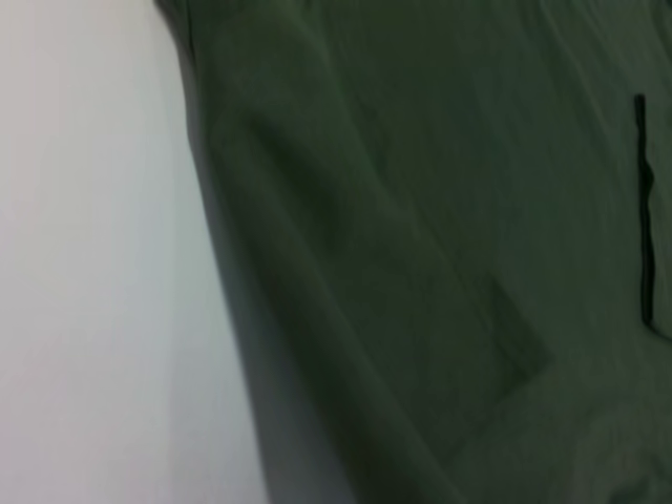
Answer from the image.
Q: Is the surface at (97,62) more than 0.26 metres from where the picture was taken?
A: No
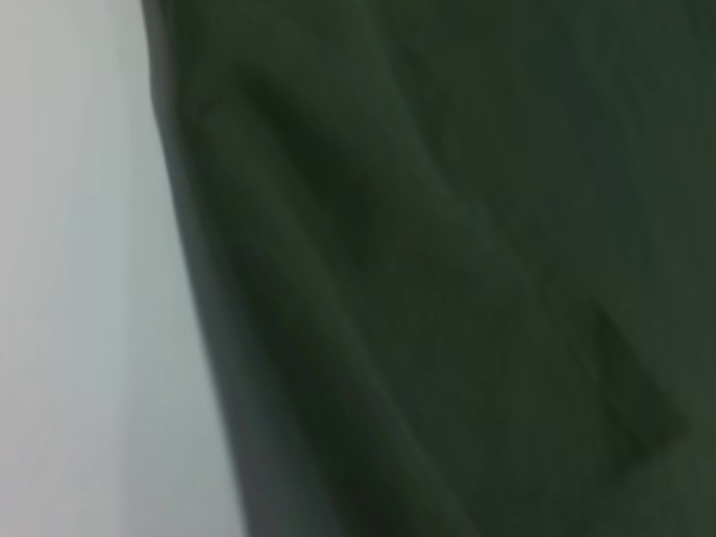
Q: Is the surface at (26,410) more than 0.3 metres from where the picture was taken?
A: No
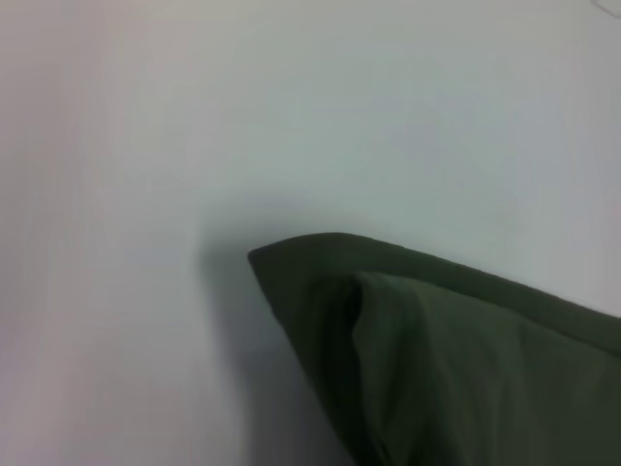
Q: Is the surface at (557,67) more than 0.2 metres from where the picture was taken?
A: Yes
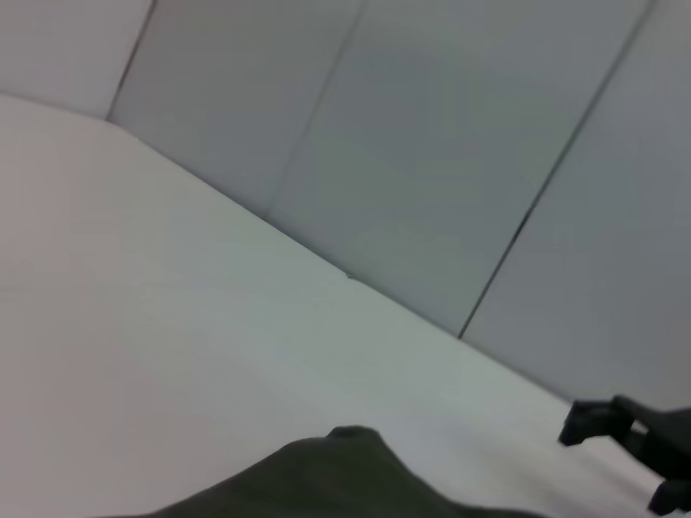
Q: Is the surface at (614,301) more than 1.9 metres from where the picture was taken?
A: No
